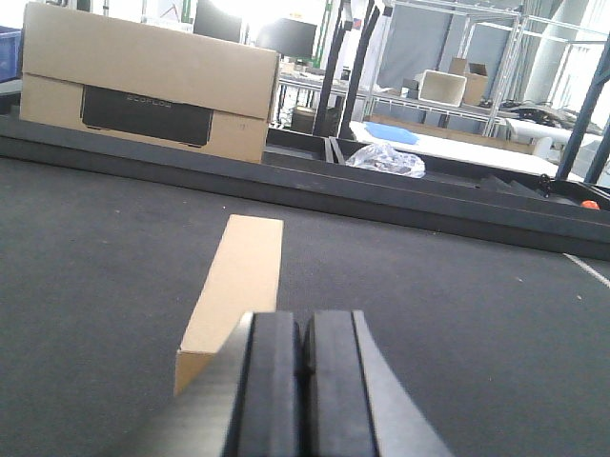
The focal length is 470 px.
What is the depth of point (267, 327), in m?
0.106
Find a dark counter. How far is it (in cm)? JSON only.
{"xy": [458, 315], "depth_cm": 67.4}
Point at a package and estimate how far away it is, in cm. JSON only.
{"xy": [236, 286], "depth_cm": 34.3}
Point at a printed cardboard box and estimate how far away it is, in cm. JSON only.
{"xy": [143, 86], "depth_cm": 91.1}
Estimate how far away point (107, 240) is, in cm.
69.0
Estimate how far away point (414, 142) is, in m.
2.389
